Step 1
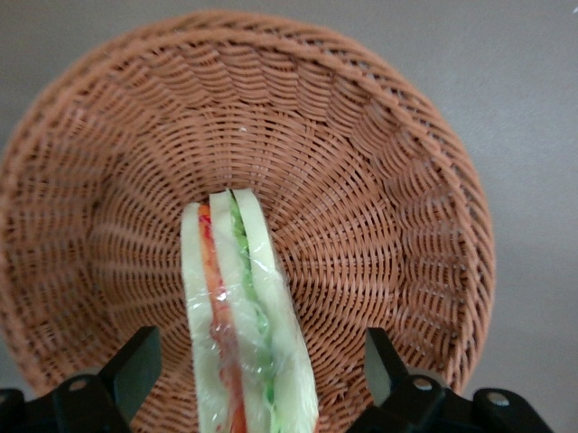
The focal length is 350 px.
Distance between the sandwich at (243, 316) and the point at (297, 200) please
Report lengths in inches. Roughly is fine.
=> Around 3 inches.
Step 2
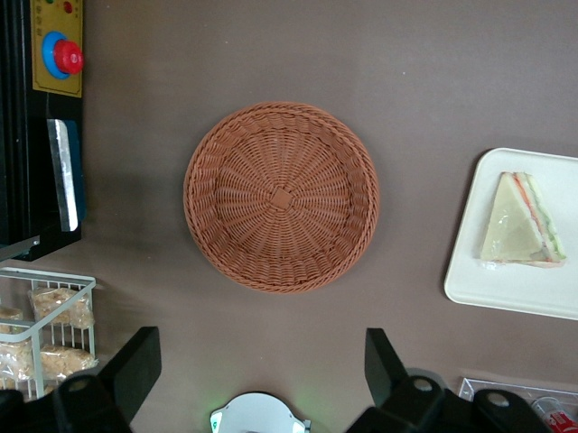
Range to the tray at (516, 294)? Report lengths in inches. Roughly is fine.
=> Around 24 inches.
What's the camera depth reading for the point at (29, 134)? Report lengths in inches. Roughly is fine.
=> Around 17 inches.
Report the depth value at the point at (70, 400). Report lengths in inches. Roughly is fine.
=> Around 4 inches.
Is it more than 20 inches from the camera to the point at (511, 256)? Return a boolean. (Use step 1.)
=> False
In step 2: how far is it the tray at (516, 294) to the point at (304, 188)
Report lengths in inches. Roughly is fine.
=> Around 16 inches.
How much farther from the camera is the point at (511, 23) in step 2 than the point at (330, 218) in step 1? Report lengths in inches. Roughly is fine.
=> 10 inches.
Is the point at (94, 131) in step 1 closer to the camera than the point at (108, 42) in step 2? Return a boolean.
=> True
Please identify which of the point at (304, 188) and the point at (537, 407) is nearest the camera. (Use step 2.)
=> The point at (304, 188).
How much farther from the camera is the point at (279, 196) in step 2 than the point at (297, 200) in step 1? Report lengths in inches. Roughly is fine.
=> 13 inches.
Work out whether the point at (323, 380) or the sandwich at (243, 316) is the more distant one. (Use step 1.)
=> The point at (323, 380).
